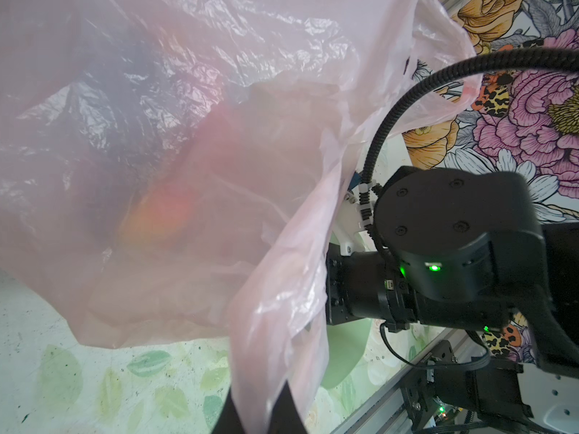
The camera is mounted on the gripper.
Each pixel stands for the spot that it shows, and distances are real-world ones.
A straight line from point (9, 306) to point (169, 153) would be 17 cm long.
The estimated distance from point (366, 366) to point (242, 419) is 40 cm.
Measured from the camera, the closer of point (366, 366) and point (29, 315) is point (29, 315).
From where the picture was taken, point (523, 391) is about 38 cm away.
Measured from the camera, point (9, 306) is 17 cm away.
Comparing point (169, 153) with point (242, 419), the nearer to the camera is point (242, 419).
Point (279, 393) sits 7 cm from the camera.
